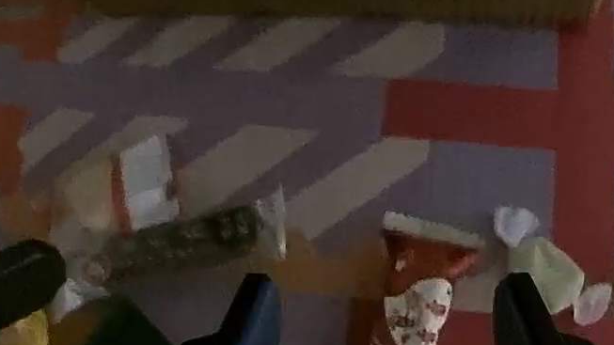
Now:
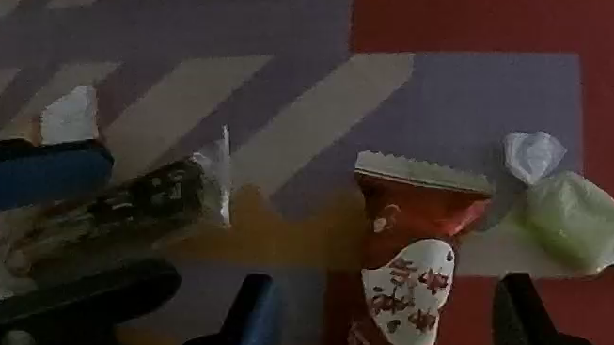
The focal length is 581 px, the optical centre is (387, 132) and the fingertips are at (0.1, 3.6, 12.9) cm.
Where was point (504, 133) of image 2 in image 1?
[494, 205]
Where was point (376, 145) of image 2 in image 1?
[399, 207]
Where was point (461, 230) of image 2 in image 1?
[457, 274]
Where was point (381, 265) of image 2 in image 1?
[399, 294]
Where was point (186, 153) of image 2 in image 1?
[249, 200]
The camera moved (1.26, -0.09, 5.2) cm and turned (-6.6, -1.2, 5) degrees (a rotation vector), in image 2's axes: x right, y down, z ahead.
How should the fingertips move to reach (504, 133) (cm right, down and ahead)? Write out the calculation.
Match in image 1: (494, 205)
Lens distortion: small
Without the rotation = (494, 205) rotated by (6.6, 1.2, -5) degrees = (509, 128)
Parallax in x = 509 - 504 = 5 px, too small to triangulate
Depth by eye ≈ 15.6 cm
Right of the camera = (x - centre x) · depth / focal length = (504 - 387) · 15.6 / 581 = 3.1 cm
Down from the camera = (y - centre y) · depth / focal length = (133 - 132) · 15.6 / 581 = 0.0 cm
From the fingertips = (right, down, depth) - fingertips = (3.1, 0.0, 15.6) - (0.1, 3.6, 12.9) = (3.0, -3.6, 2.7) cm
Between the fingers? no
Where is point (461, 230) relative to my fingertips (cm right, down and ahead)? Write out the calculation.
Match in image 1: (457, 274)
Lens distortion: too large to triangulate
Depth by eye ≈ 13.9 cm
Right of the camera = (x - centre x) · depth / focal length = (461 - 387) · 13.9 / 581 = 1.8 cm
Down from the camera = (y - centre y) · depth / focal length = (230 - 132) · 13.9 / 581 = 2.3 cm
From the fingertips = (right, down, depth) - fingertips = (1.8, 2.3, 13.9) - (0.1, 3.6, 12.9) = (1.7, -1.3, 1.0) cm
Between the fingers? maybe
